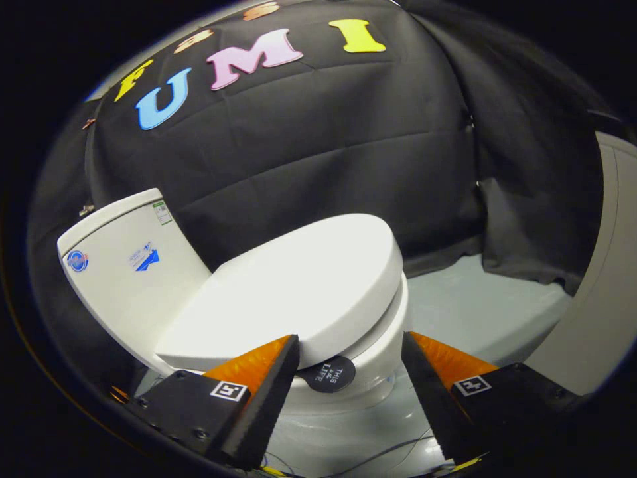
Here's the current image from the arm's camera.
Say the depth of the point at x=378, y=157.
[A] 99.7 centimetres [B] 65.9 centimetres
[B] 65.9 centimetres
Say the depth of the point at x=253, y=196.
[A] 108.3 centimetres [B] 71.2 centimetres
[B] 71.2 centimetres
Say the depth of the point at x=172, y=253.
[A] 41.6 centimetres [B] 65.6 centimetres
[A] 41.6 centimetres
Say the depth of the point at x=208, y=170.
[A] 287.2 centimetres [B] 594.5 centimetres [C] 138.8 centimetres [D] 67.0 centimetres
[D] 67.0 centimetres
